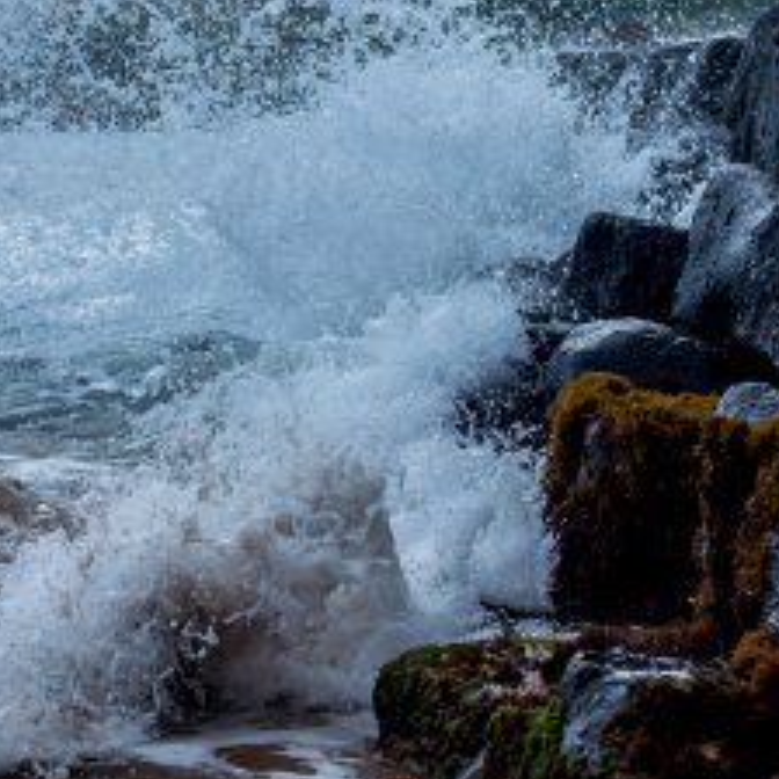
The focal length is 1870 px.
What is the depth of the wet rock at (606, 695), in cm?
444.9
